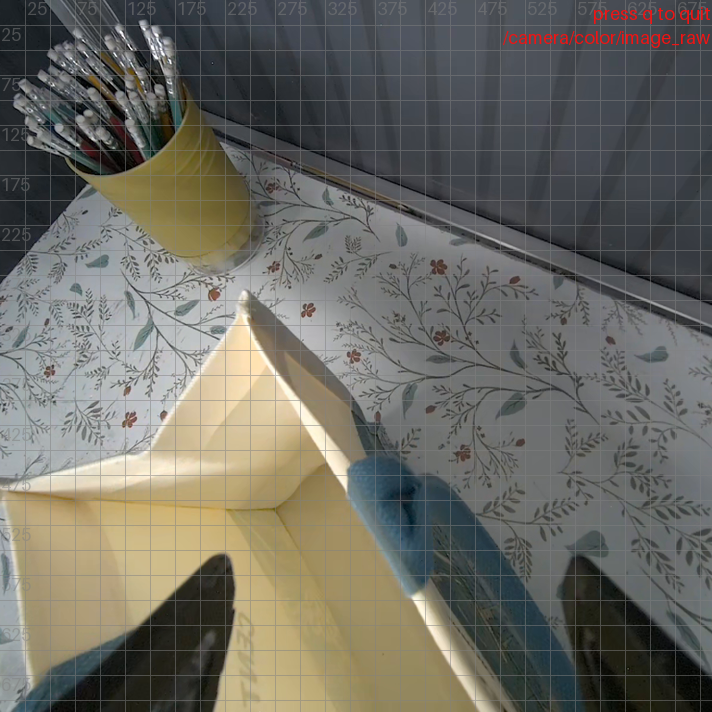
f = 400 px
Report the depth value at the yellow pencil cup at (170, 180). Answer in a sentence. The camera's distance to the yellow pencil cup at (170, 180) comes out to 331 mm.
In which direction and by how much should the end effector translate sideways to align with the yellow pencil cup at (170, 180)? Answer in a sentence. I need to move sideways to line up with the yellow pencil cup at (170, 180), and the move is 195 mm left.
